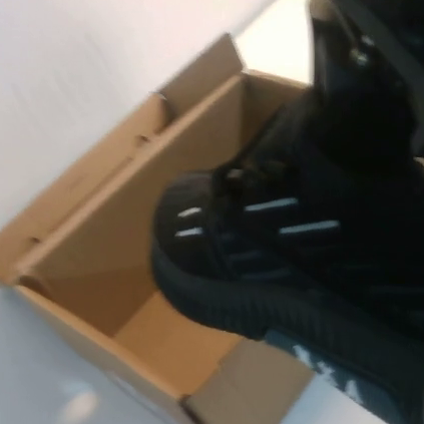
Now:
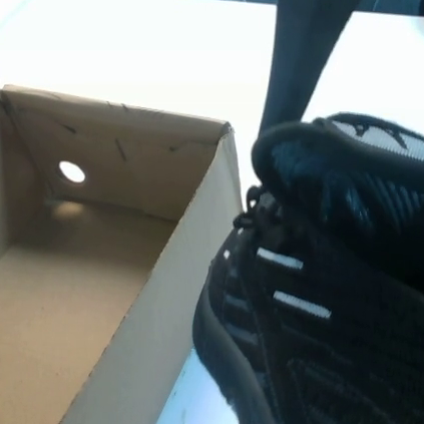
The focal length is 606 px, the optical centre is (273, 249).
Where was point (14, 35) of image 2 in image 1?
[282, 16]
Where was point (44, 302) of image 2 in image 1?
hidden
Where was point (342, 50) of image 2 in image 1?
out of view
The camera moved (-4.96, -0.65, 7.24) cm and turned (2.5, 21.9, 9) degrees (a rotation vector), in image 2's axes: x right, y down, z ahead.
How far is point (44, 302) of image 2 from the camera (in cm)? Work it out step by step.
Same point in image 1: hidden, so can't triangulate
Estimated depth ≈ 52.2 cm
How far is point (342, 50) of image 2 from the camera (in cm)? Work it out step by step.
Same point in image 1: out of view, so can't triangulate
Estimated depth ≈ 73.6 cm
